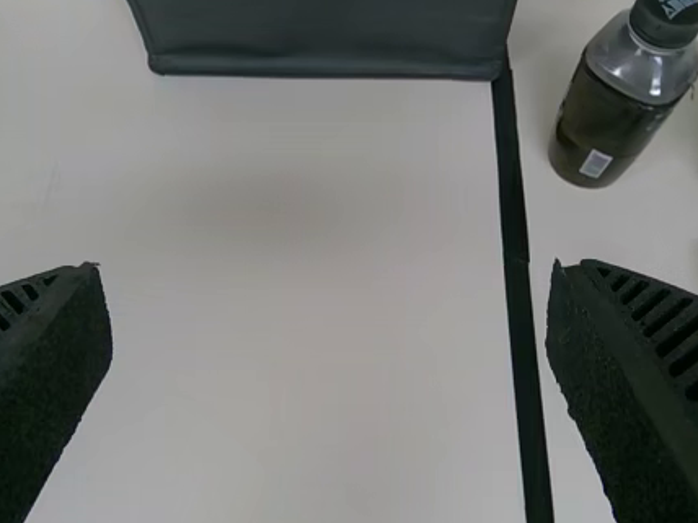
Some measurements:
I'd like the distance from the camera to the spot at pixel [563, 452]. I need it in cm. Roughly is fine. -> 42cm.
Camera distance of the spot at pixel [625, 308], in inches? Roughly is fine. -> 4in.
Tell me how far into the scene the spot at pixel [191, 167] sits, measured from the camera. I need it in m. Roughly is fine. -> 0.51m.
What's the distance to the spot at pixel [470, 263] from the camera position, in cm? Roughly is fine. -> 48cm.
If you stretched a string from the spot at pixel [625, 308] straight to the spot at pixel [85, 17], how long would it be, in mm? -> 601mm.
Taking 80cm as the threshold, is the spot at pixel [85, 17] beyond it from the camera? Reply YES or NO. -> NO.
